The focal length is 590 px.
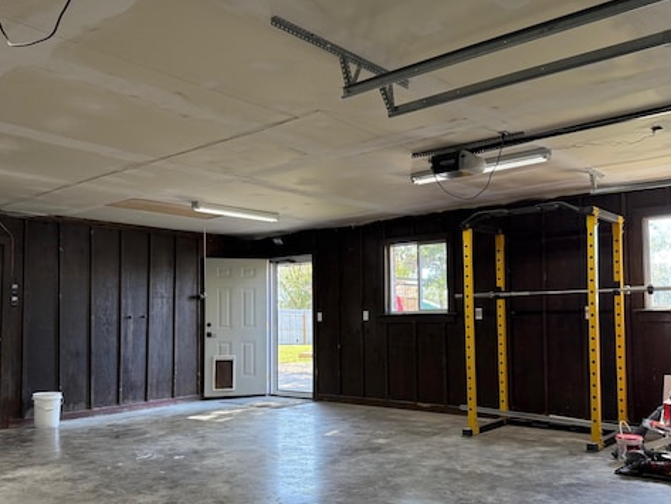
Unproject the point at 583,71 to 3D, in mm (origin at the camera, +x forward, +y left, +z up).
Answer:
(3377, -1398, 1012)

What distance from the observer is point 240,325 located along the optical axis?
952 centimetres

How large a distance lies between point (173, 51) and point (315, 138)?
1640 millimetres

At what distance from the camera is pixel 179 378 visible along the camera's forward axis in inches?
352

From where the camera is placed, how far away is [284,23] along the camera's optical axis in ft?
8.99

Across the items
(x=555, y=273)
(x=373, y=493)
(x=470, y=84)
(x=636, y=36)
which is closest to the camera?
(x=636, y=36)

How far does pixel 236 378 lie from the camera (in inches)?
372

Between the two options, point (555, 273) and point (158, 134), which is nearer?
point (158, 134)

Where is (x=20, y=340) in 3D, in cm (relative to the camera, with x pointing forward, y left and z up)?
(740, 395, -111)

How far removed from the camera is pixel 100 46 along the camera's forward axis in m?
2.97

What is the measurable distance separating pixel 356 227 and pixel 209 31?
6.11 m

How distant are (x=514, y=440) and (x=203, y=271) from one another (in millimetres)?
5452

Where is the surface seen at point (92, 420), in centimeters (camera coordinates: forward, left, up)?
(752, 311, -217)

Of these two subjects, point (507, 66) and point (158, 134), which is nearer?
point (507, 66)

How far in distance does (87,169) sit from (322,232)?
4411mm

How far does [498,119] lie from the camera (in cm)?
419

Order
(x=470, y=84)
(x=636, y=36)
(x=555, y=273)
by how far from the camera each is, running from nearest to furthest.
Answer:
(x=636, y=36) < (x=470, y=84) < (x=555, y=273)

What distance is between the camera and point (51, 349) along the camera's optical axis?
7693 mm

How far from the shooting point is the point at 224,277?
9.51 metres

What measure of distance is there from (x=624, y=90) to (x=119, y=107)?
10.3 ft

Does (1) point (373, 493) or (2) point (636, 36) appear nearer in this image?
(2) point (636, 36)

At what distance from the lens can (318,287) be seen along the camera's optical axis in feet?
30.3

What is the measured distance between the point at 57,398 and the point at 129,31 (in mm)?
5578
